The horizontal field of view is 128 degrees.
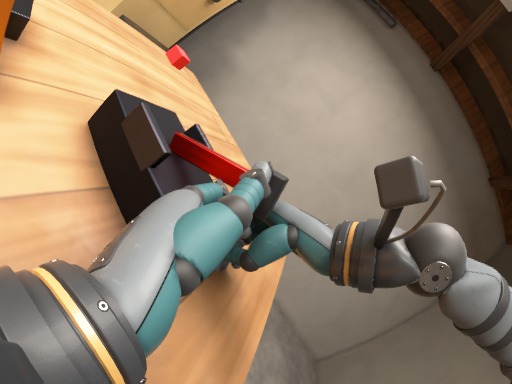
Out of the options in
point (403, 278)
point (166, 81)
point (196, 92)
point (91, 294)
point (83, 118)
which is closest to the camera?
point (91, 294)

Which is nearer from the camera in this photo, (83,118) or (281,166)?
(83,118)

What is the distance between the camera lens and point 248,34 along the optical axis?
6.796 feet

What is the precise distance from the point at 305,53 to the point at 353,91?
60.9cm

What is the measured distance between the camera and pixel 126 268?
0.070 m

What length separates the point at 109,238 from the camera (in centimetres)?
15.1

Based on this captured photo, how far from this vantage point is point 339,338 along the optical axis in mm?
2107

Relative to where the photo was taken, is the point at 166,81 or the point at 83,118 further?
the point at 166,81

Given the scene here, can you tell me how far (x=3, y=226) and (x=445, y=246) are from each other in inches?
11.24

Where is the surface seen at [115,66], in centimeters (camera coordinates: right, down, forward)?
(-22.1, -19.8, 27.7)

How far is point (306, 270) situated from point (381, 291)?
85.3 cm

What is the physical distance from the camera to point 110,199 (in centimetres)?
17.2

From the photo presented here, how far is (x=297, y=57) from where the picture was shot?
1988mm

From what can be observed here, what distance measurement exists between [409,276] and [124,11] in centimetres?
152.6

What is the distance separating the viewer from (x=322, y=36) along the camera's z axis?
75.06 inches

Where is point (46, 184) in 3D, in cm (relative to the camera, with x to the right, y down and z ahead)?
(-14.9, -0.5, 11.5)

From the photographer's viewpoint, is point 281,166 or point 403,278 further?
point 281,166

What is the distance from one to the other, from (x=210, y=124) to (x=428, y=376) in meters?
2.382

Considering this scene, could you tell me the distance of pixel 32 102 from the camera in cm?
11.9

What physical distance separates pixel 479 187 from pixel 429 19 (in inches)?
73.33

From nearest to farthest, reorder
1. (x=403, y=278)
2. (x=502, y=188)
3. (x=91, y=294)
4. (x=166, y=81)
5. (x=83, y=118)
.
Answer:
(x=91, y=294) → (x=403, y=278) → (x=83, y=118) → (x=166, y=81) → (x=502, y=188)

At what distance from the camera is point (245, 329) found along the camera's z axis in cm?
23.8

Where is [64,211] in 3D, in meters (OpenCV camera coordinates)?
(-0.135, 0.014, 0.122)
